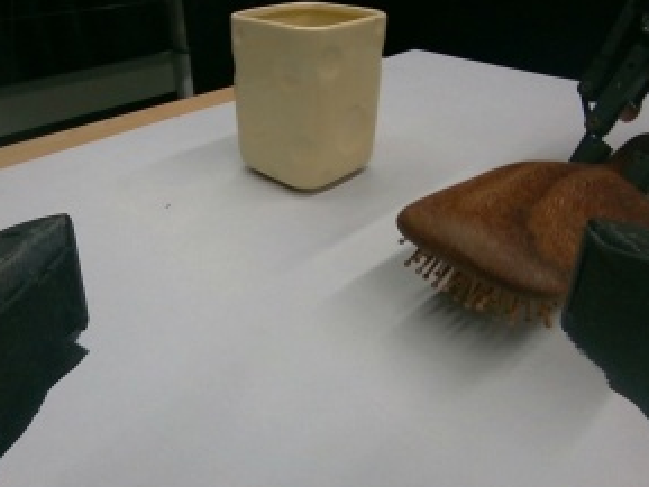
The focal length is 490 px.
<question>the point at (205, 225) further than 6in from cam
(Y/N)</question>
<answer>Y</answer>
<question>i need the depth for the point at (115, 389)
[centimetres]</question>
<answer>19.8cm</answer>
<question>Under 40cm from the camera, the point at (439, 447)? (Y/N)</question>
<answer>Y</answer>
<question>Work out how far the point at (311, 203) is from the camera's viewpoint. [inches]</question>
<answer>13.3in</answer>
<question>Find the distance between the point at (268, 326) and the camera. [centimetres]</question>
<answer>23.5cm</answer>
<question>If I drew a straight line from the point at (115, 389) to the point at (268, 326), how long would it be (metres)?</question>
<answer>0.074m</answer>
